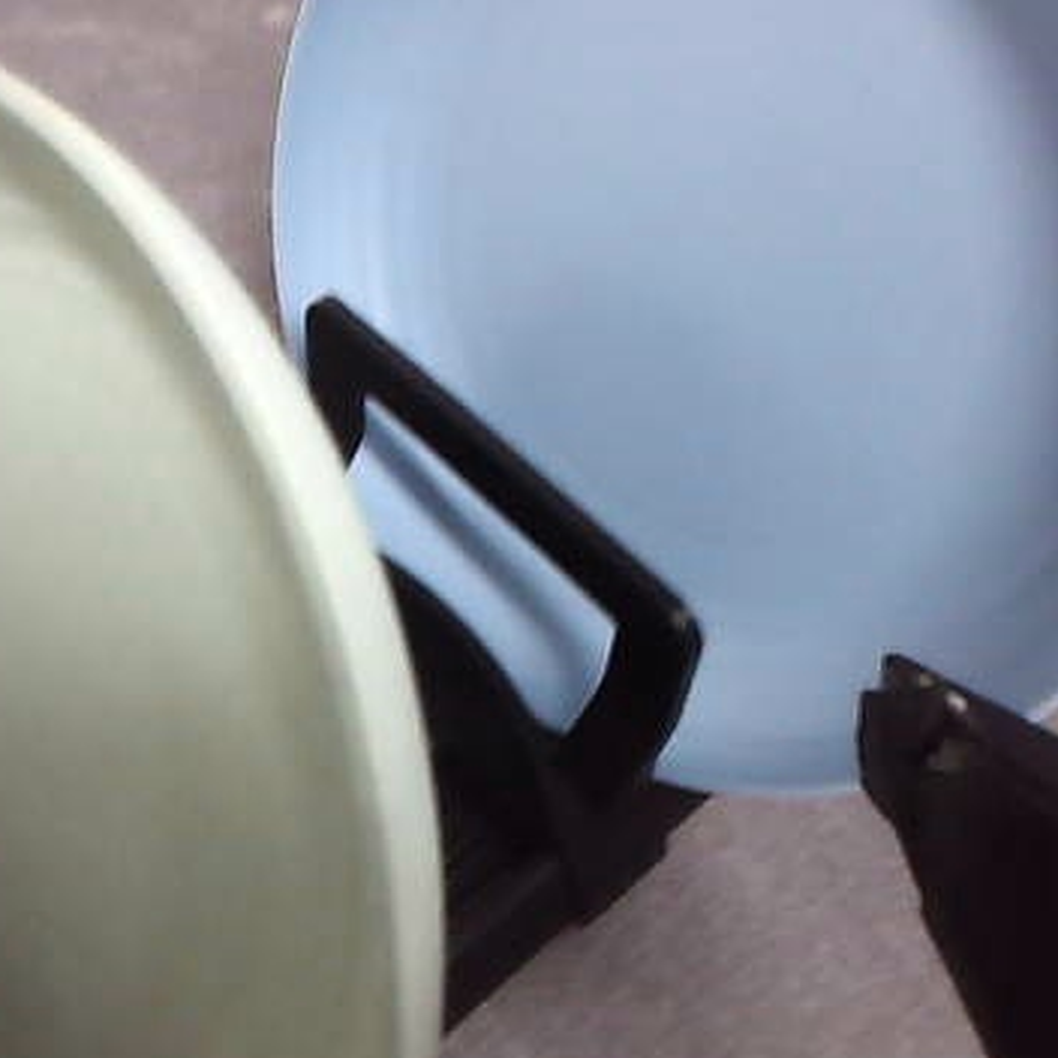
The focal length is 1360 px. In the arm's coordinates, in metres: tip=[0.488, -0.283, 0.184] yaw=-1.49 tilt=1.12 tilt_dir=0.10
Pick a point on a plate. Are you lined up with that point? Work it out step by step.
Plate: pixel (782, 121)
Going straight down, the gripper lands at: (424, 759)
Gap right in the picture ≈ 0.064 m
Gap up in the picture ≈ 0.149 m
Picture right, in the arm's axes = (cos(yaw), sin(yaw)) = (cos(-1.49), sin(-1.49)) = (0.081, -0.997)
Picture up, in the arm's axes = (-sin(yaw), cos(yaw)) = (0.997, 0.081)
Move = gap right × picture right + gap up × picture up = 0.064 × (0.081, -0.997) + 0.149 × (0.997, 0.081) = (0.154, -0.052) m
New position = tip + move = (0.488, -0.283) + (0.154, -0.052) = (0.642, -0.335) m
Length of the move = √(0.154² + (-0.052)²) = 0.163 m
Lined up (within 0.02 m)? 0.163 ≥ 0.02, so no
